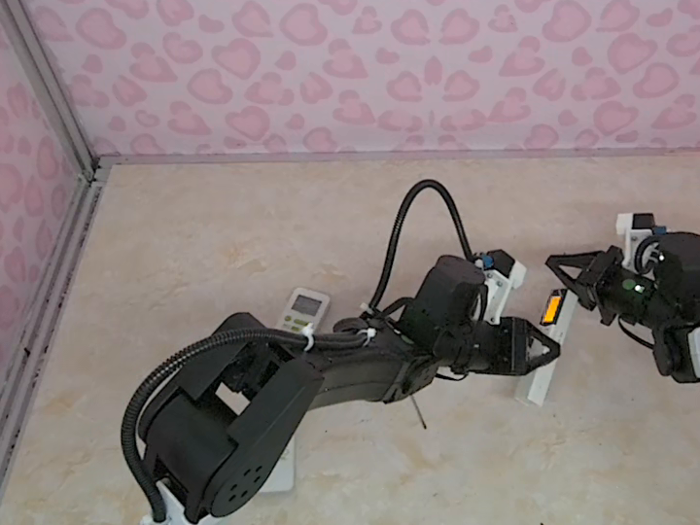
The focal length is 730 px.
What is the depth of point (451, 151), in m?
1.26
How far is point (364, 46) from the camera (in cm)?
110.2
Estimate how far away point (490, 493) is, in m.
0.88
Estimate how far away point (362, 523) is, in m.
0.85
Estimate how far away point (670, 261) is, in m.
0.81
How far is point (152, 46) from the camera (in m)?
1.09
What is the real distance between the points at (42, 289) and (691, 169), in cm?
106.1
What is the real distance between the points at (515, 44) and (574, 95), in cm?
14.8
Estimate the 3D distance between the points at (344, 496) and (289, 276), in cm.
33.2
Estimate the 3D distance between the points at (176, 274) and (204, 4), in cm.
39.5
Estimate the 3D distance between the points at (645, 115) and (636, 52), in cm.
13.3
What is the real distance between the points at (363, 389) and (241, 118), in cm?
65.7
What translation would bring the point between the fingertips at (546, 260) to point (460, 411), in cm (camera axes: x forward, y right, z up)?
-4.8, -12.1, -19.2
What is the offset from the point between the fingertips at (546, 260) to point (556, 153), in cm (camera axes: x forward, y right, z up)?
26.9, 7.3, 16.9
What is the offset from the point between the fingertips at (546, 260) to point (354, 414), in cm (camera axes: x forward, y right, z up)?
-4.3, -25.8, -19.8
